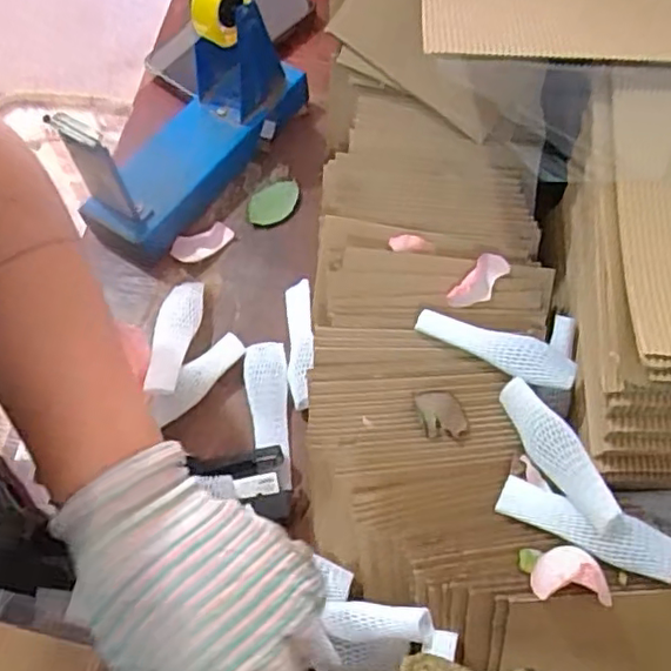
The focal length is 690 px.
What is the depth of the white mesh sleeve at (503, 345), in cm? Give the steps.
Edge pixels: (419, 313), (574, 378)
Physical span ≈ 10.2 cm
Span in the image = √((574 − 419)² + (378 − 313)²) = 168 px
Depth = focal length × physical span ÷ span in the image = 690 × 10.2 ÷ 168 = 41.9 cm
